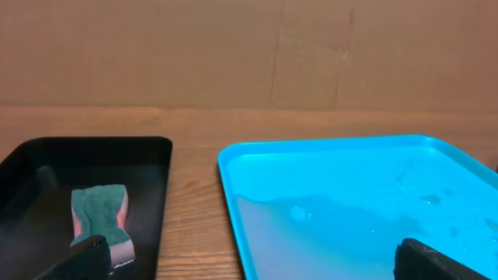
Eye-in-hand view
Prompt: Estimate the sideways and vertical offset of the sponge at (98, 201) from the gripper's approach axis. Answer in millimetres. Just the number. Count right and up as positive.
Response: (-159, -111)

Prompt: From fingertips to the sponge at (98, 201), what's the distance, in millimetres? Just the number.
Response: 262

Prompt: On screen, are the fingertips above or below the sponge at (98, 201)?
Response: below

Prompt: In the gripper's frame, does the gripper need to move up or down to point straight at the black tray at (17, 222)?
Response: down

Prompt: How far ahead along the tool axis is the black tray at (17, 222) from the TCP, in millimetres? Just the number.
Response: 168

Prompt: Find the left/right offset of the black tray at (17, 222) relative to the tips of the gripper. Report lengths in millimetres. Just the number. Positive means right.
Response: -247

